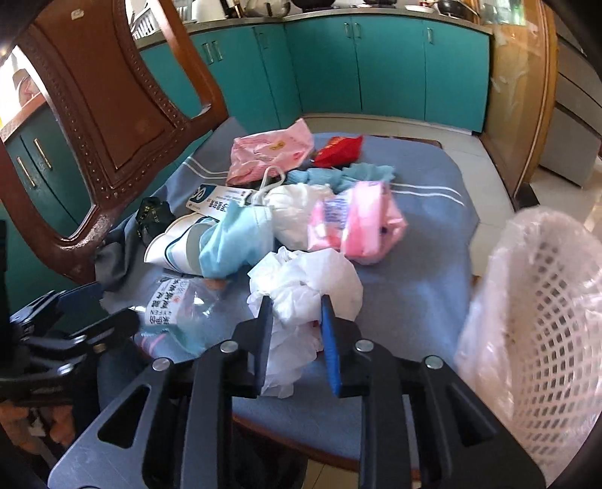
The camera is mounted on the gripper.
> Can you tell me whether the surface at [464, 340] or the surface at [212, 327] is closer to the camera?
the surface at [464, 340]
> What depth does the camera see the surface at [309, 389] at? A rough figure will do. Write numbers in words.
one hundred thirty-five millimetres
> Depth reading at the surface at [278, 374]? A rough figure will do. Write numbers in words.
one hundred seventeen millimetres
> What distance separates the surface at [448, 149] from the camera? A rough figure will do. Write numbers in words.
one thousand thirty-four millimetres
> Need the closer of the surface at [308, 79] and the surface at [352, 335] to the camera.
the surface at [352, 335]
